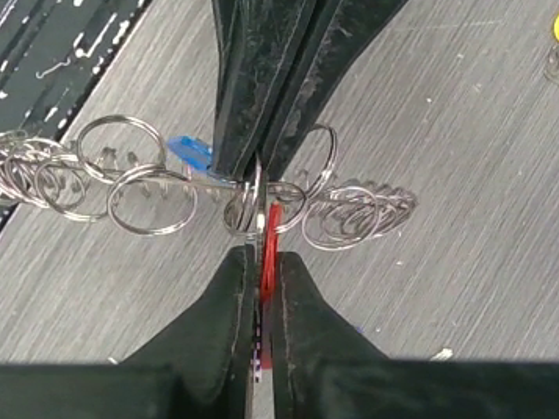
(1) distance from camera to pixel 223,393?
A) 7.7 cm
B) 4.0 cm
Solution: A
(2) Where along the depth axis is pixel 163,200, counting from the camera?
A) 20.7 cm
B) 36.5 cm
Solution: B
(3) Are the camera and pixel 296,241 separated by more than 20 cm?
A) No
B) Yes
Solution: B
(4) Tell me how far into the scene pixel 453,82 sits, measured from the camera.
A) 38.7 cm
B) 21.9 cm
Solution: A
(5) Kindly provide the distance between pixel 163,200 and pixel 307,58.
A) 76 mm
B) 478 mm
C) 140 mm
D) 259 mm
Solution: D
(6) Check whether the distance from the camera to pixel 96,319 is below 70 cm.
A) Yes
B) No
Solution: A
